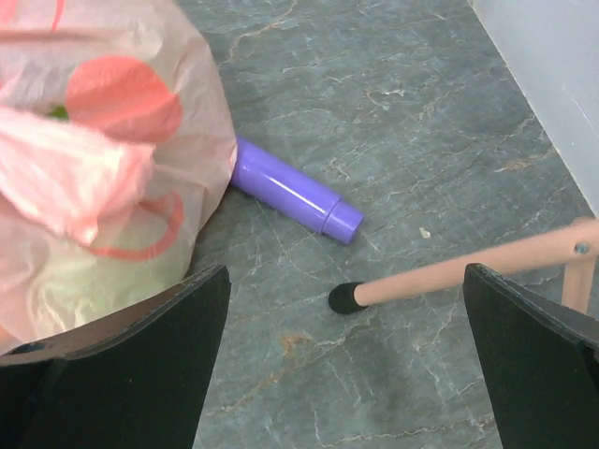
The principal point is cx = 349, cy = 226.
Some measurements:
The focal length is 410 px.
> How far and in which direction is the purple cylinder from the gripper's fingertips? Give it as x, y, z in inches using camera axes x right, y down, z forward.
[-2.2, -2.0, 5.0]
